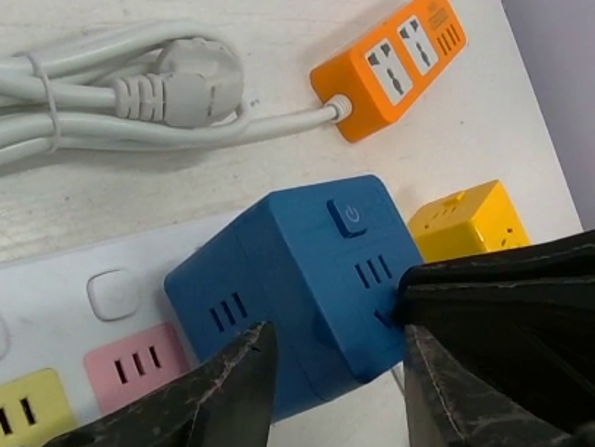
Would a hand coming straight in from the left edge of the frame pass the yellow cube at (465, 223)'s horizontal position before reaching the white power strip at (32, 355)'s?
No

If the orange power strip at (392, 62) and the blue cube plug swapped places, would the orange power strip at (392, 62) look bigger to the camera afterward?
Yes

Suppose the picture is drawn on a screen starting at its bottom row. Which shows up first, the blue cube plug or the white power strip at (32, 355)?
The white power strip

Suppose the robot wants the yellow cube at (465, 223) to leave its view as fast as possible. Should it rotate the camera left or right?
Left

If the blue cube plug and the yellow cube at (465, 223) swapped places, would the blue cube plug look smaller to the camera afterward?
Yes

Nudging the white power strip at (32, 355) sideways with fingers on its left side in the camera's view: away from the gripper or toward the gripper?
Toward the gripper

